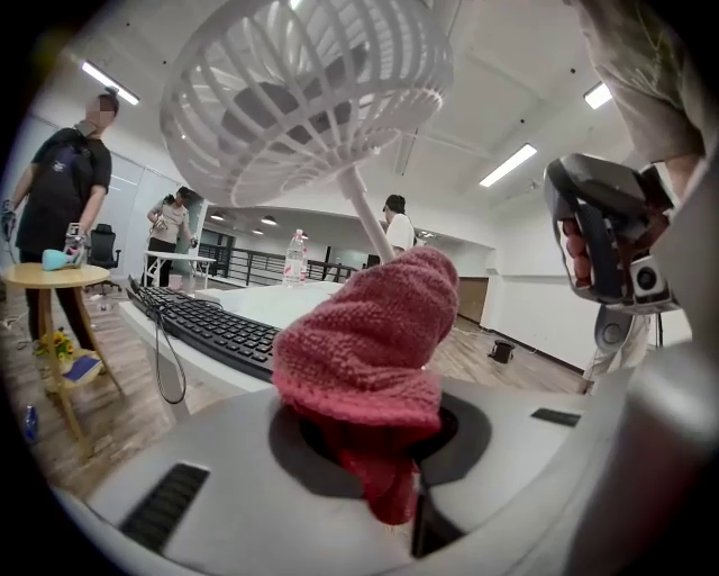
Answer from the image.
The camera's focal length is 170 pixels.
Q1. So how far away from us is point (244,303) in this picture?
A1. 1.3 feet

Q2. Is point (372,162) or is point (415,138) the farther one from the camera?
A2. point (372,162)

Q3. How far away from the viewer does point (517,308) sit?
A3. 9.2 feet

